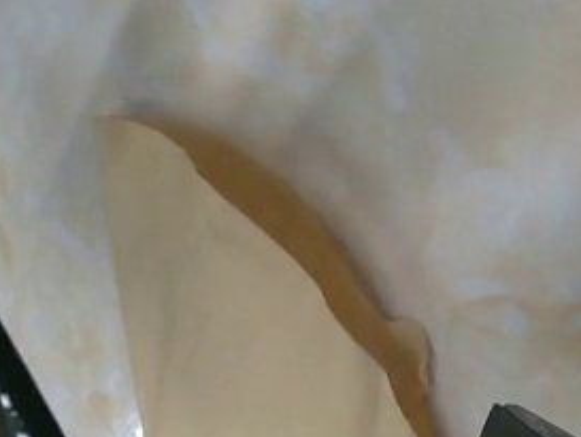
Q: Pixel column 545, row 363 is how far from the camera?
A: 17.0 cm
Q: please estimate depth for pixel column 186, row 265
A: 22.4 cm
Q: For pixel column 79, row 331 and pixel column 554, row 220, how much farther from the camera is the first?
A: 11.5 cm
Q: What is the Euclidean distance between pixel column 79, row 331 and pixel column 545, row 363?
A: 16.7 cm
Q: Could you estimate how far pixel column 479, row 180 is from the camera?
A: 17.7 cm
